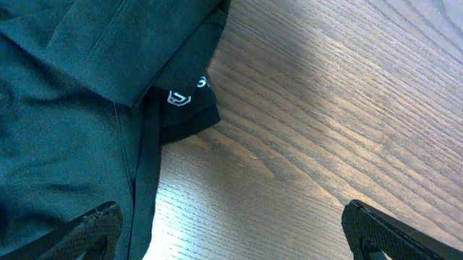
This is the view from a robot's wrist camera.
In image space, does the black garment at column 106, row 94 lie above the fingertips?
yep
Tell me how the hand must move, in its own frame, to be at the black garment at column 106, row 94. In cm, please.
8.1 cm left, 2.7 cm up, 7.4 cm forward
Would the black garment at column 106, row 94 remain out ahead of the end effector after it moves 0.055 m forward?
yep
